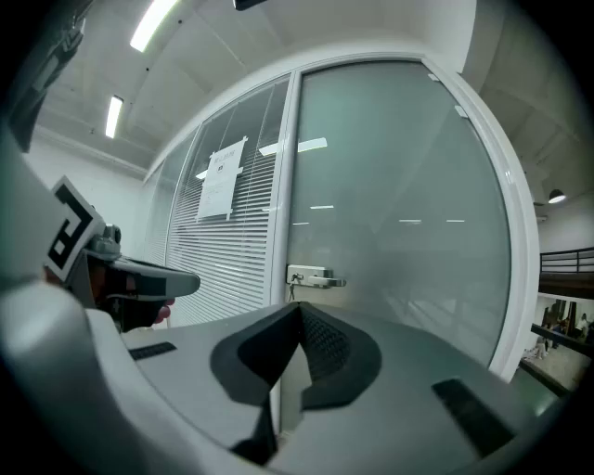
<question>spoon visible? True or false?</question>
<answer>False.</answer>
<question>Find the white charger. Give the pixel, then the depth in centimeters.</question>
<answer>White charger not found.</answer>
